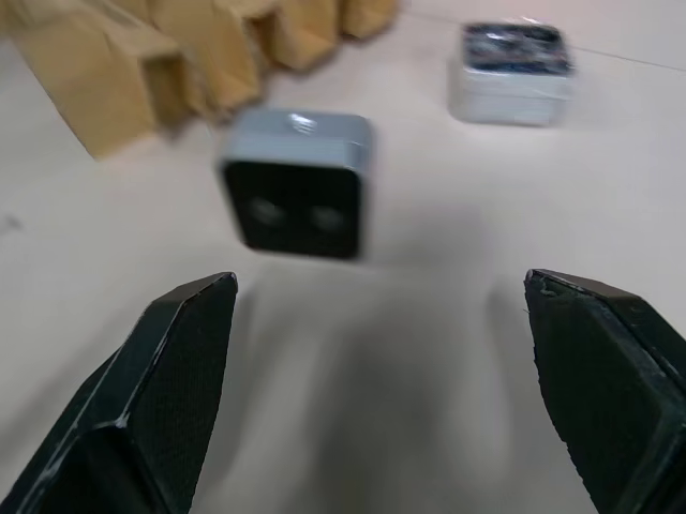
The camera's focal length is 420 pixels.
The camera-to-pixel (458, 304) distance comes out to 0.12m.
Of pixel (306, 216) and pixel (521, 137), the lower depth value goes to pixel (306, 216).
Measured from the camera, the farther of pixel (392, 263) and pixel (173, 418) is pixel (392, 263).
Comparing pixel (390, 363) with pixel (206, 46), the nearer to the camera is pixel (390, 363).
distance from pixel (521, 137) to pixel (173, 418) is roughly 0.16m
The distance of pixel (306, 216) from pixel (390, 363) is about 0.05m.
